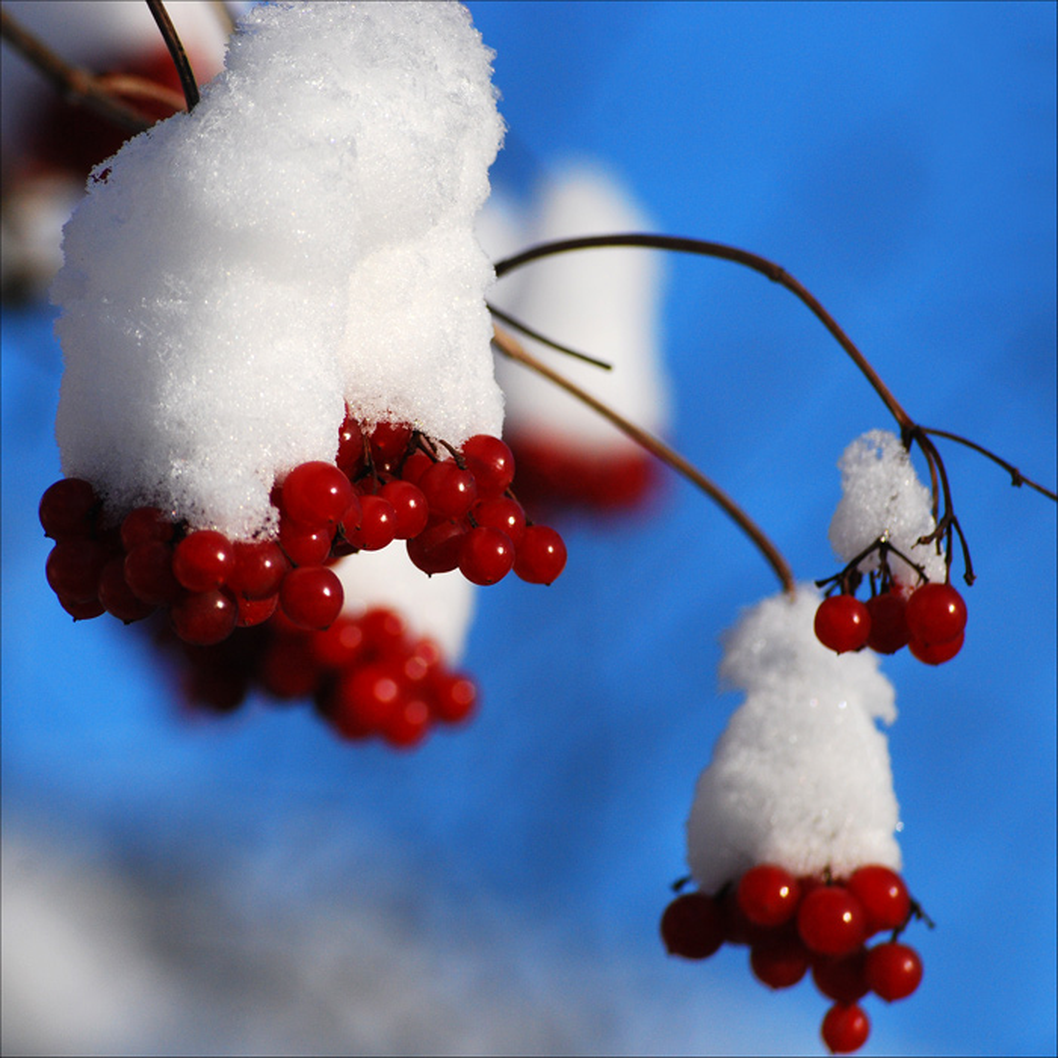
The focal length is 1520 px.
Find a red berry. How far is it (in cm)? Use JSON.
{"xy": [832, 921], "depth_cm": 20.0}
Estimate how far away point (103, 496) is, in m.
0.16
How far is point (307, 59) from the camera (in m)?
0.16
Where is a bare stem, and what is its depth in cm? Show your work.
Location: (656, 451)
Edge pixels: (496, 327), (792, 575)
Apparent size = √((792 - 496)² + (575 - 327)²) = 386 px
Real size ≈ 5.6 cm
Distance from the camera = focal length · real size / apparent size = 1520 · 5.6 / 386 = 22.1 cm
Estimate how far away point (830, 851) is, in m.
0.21
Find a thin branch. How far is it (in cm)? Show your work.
Location: (729, 257)
Edge pixels: (508, 257), (913, 423)
Apparent size = √((913 - 508)² + (423 - 257)²) = 438 px
Real size ≈ 5.6 cm
Distance from the camera = focal length · real size / apparent size = 1520 · 5.6 / 438 = 19.4 cm
